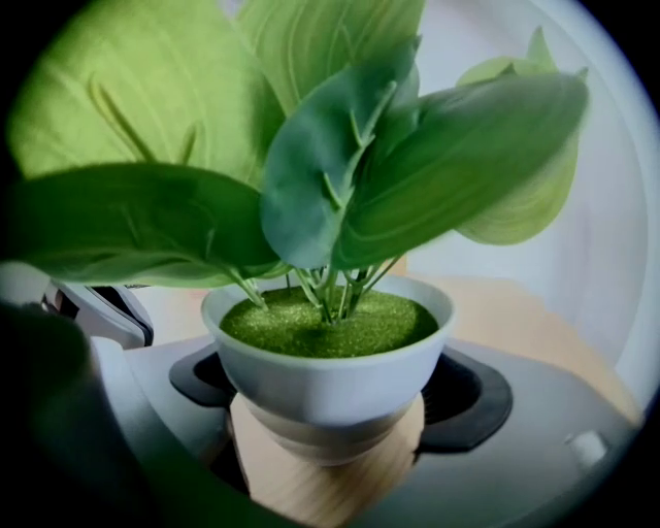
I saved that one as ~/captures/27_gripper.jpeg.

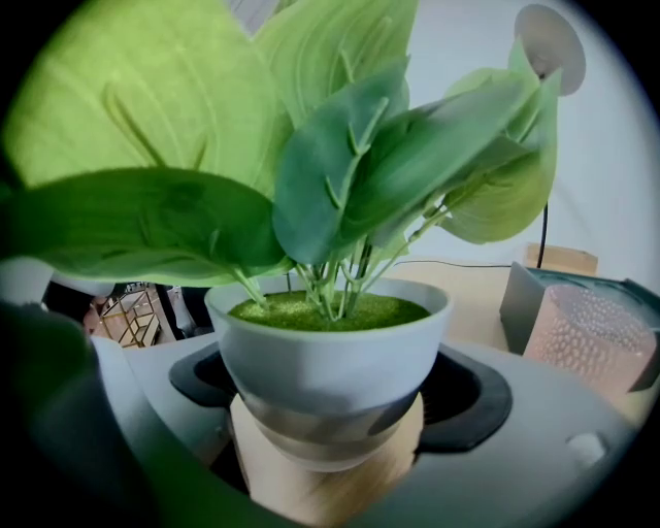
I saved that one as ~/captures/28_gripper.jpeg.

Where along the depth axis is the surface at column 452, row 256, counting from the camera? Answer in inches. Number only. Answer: 19.1
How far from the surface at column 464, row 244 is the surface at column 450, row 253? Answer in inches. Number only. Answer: 2.4
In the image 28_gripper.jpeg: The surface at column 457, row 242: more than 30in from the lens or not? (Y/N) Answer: N
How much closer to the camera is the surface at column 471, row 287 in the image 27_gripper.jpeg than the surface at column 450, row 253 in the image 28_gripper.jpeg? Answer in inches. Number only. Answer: 7.1
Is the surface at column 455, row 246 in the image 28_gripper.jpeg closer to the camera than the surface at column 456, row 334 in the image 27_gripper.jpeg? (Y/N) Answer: N
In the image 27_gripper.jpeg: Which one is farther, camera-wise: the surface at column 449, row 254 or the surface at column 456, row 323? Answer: surface at column 449, row 254
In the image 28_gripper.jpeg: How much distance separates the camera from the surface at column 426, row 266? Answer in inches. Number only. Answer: 16.0
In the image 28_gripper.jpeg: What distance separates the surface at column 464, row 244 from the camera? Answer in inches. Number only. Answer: 17.7
